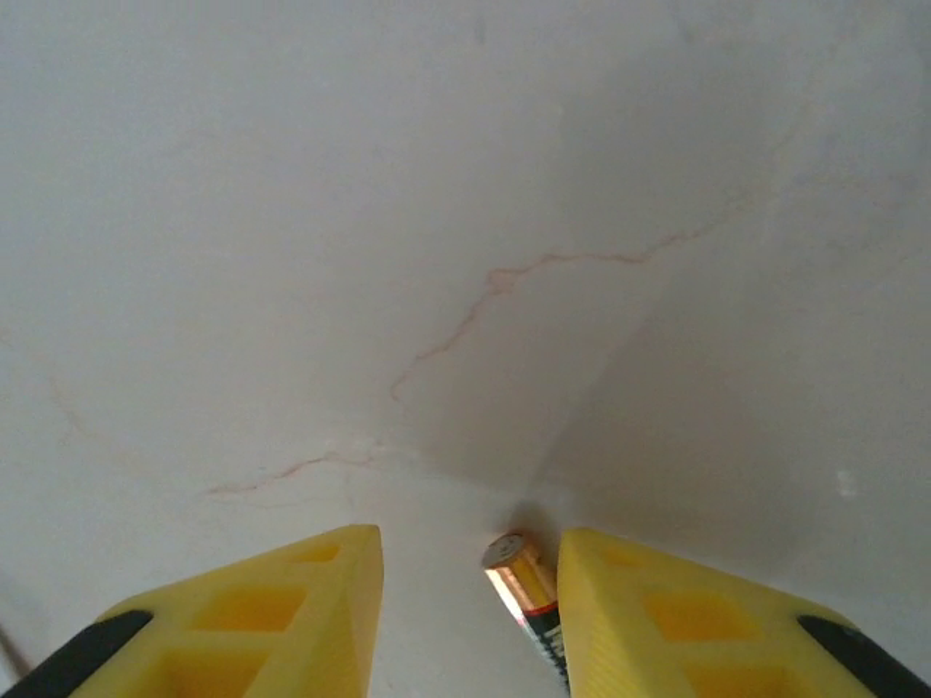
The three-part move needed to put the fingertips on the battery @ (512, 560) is 0.7 cm to the right, 0.4 cm down and 0.2 cm forward.
